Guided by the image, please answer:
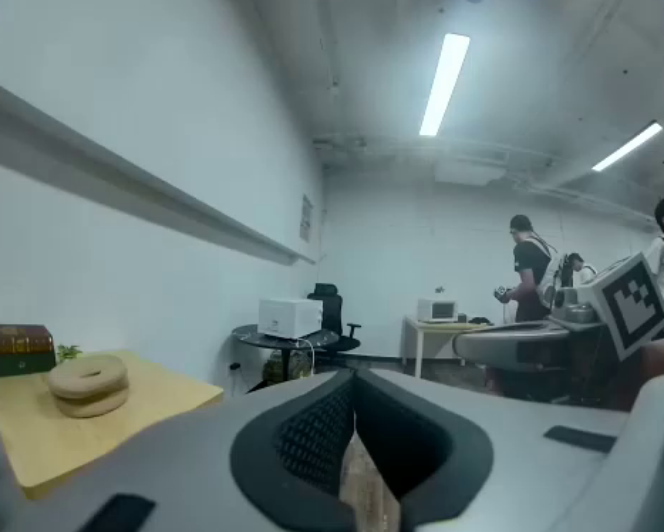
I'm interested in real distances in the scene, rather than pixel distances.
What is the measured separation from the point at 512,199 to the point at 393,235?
255.7 centimetres

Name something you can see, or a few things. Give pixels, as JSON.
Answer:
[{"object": "box", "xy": [19, 347]}]

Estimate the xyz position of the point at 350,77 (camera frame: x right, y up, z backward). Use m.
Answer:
(0.160, 1.962, -1.811)

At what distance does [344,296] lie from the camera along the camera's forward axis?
11.671ft

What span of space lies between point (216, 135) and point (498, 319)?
14.693ft

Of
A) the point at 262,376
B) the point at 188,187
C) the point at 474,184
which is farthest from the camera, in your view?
the point at 474,184

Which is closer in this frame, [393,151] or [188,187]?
[188,187]

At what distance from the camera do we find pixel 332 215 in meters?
3.723

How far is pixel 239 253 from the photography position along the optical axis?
1.706 meters

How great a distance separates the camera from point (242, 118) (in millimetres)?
1292

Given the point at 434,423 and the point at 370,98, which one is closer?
the point at 434,423

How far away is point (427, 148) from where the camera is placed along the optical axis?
2.845 meters

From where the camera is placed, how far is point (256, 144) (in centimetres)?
153.4

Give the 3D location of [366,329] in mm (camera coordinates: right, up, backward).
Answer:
(560, -1056, -3447)

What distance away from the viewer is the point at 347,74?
1.777 metres

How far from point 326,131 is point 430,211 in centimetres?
216.3

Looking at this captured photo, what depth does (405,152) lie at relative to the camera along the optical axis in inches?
118.97

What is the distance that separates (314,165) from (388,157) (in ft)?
4.205
